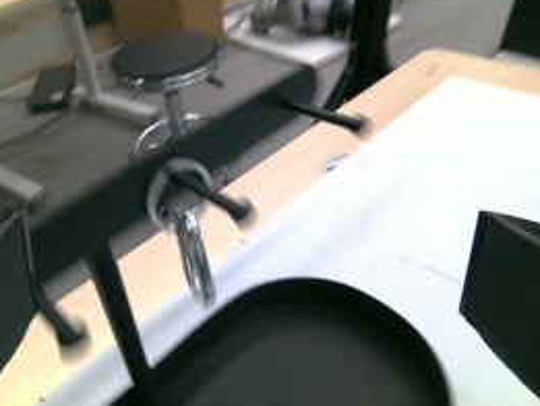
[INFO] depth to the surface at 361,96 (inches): 24.7
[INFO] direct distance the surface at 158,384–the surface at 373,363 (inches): 5.6
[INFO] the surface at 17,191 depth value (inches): 55.6
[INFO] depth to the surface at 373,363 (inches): 12.3
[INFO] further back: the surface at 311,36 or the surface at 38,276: surface at 311,36
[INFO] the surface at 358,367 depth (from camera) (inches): 12.2
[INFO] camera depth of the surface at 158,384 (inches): 11.2
